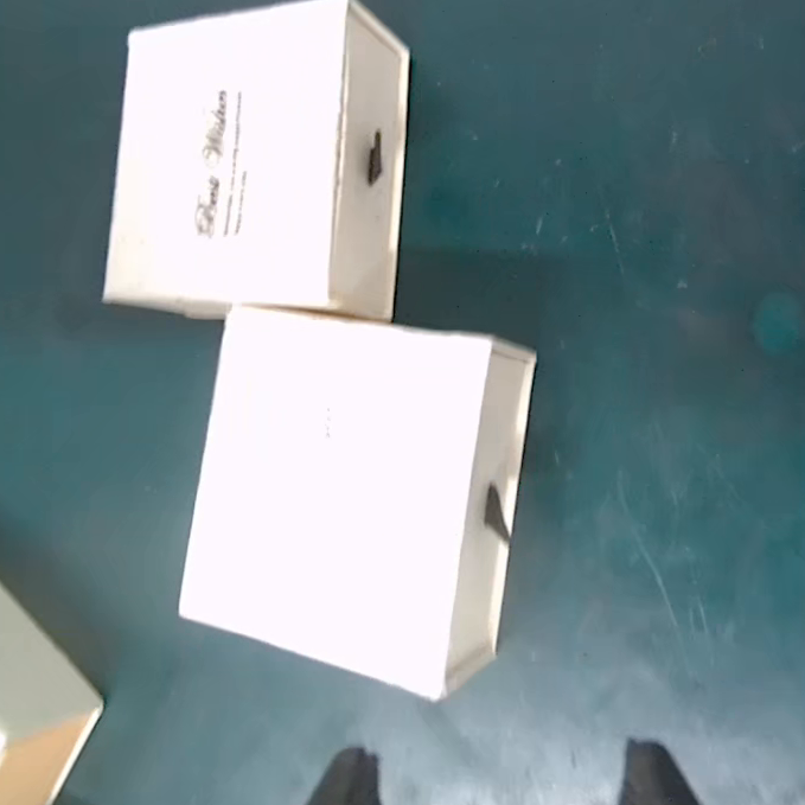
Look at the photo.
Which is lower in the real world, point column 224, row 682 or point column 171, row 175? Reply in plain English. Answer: Of point column 224, row 682 and point column 171, row 175, point column 224, row 682 is lower.
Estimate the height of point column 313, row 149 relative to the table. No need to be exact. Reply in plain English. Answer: Measured up from the table, point column 313, row 149 is at 37 millimeters.
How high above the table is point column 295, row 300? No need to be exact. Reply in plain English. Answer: Relative to the table, the height of point column 295, row 300 is 36 millimeters.
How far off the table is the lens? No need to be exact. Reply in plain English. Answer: The lens's height over the table is 219 millimeters.
